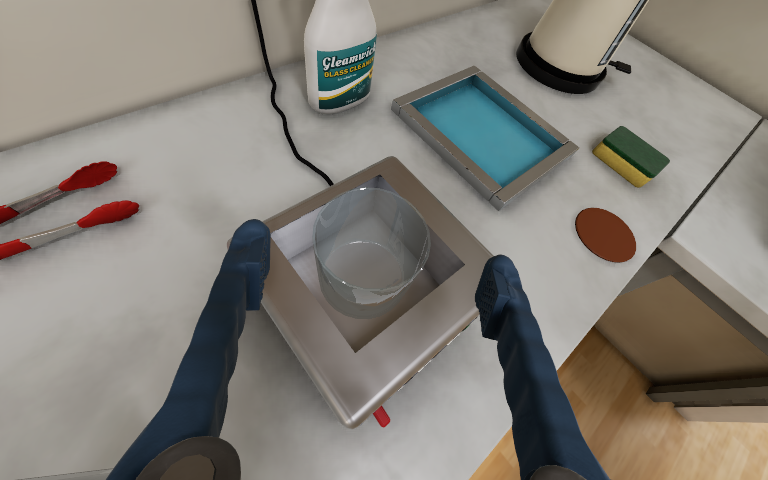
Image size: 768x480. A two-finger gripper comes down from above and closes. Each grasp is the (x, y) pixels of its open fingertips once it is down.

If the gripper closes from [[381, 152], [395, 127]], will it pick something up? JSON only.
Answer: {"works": false, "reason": "misses"}

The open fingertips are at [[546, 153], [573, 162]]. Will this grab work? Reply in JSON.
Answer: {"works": true}

